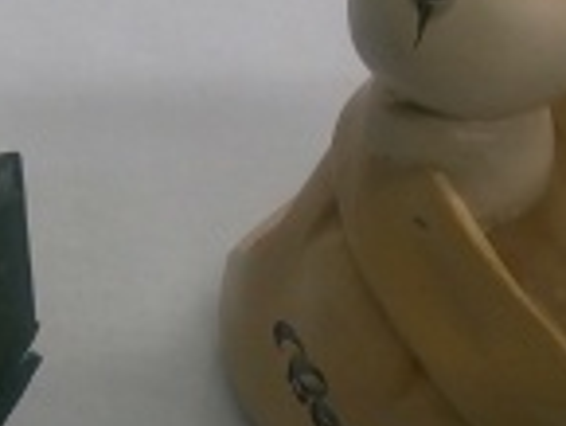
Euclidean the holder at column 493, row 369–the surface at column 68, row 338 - 3.8 in
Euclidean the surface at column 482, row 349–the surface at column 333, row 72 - 5.7 in
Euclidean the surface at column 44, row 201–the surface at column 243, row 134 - 2.0 in
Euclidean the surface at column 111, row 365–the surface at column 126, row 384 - 0.2 in
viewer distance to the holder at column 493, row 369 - 3.4 in
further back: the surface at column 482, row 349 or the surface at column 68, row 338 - the surface at column 68, row 338
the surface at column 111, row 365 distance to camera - 6.2 in
